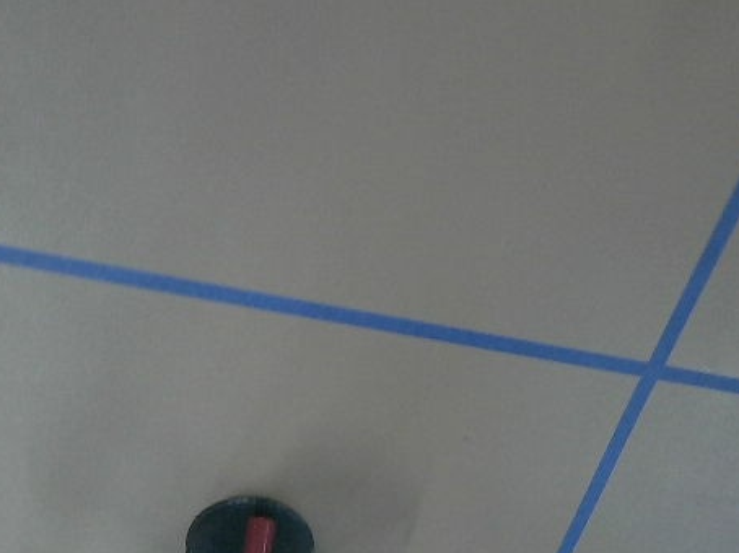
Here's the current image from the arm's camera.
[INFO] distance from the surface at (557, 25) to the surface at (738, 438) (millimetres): 284
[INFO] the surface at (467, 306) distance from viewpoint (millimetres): 432
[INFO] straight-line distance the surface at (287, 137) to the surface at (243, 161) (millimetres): 26
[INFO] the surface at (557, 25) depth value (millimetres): 372
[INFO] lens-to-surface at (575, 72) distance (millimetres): 382
